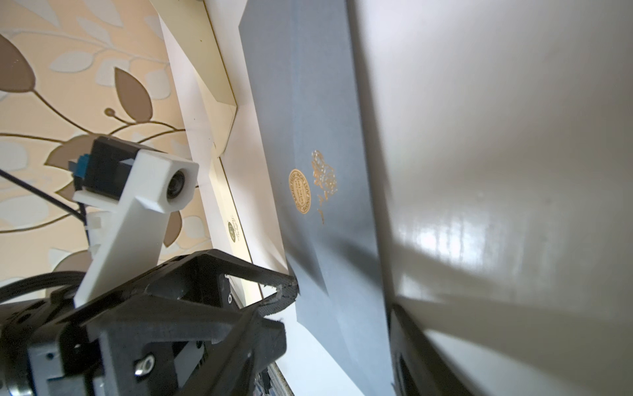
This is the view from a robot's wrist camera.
Determine where the round gold seal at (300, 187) lies with respect to the gripper's fingertips, reporting x, y, z in cm with camera axes x right, y down, z forward.
(-1.4, -5.5, 4.4)
